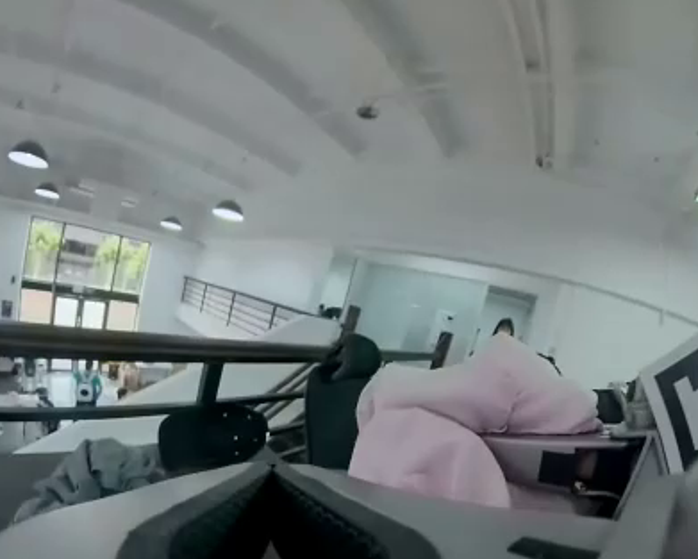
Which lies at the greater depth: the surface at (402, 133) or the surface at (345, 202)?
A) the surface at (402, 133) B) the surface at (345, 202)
B
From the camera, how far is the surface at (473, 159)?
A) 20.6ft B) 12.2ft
B
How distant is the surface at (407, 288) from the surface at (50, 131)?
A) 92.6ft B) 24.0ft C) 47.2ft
B
